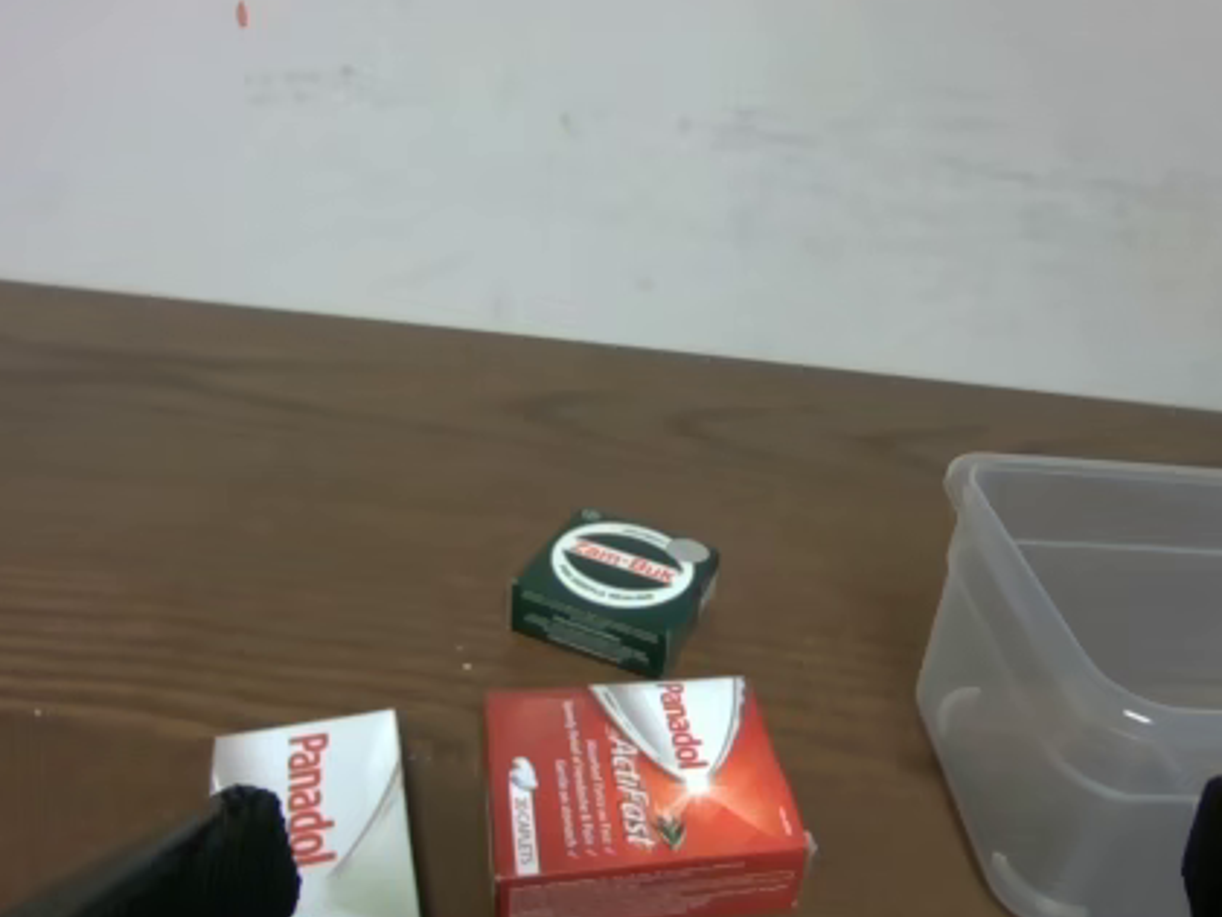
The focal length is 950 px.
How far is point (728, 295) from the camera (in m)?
0.600
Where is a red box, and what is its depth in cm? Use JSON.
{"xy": [647, 834], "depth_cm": 26.1}
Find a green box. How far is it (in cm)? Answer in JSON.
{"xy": [609, 592], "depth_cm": 35.8}
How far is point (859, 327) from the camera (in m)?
0.617
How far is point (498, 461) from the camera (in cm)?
47.3
